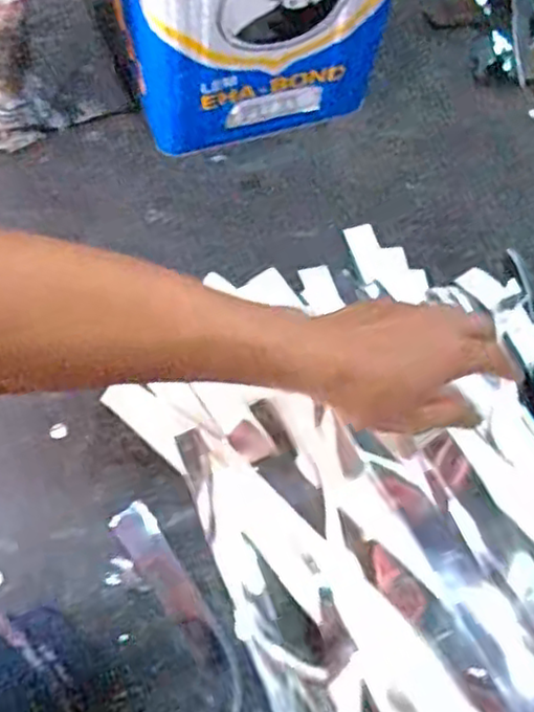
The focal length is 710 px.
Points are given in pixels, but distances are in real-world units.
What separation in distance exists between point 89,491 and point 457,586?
0.282 metres

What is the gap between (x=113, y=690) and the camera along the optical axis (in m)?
0.566

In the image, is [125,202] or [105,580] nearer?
[105,580]

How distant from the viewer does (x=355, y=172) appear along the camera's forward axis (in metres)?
0.699

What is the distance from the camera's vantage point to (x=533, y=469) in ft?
1.828

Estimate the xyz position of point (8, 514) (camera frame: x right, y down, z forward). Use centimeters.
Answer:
(-20.7, 12.2, 59.0)

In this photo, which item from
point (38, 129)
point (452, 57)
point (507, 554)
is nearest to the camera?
point (507, 554)

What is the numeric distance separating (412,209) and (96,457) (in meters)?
0.372

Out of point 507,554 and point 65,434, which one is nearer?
point 507,554

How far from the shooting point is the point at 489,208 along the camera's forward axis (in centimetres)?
69.5

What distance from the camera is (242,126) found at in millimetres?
683

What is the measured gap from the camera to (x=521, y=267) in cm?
67.2

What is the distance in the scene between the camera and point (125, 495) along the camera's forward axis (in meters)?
0.601

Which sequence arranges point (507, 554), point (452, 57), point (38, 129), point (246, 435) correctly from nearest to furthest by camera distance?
point (507, 554) < point (246, 435) < point (38, 129) < point (452, 57)

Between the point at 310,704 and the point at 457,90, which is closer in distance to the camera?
the point at 310,704

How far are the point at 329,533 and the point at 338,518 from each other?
12 millimetres

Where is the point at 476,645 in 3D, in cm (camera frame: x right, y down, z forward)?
(13.2, 17.8, 51.8)

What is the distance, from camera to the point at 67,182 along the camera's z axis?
0.683m

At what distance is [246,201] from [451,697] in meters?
0.423

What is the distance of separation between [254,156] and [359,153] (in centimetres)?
10.7

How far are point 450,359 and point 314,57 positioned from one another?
13.25 inches

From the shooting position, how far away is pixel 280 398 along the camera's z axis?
60.2cm

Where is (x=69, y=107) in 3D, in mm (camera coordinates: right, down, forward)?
(-200, -251, 670)
